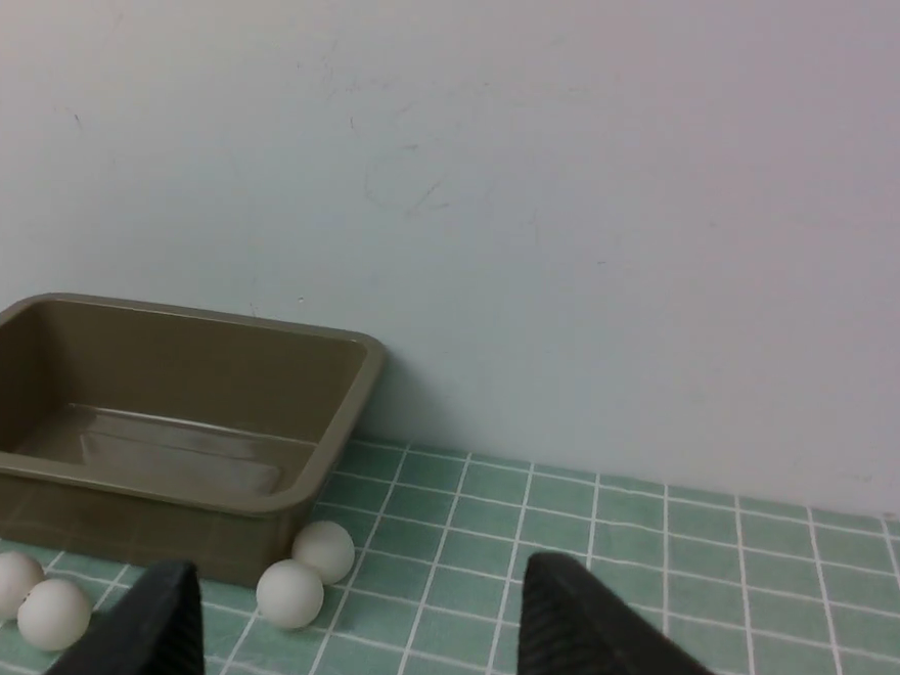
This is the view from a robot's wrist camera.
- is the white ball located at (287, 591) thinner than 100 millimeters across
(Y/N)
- Y.
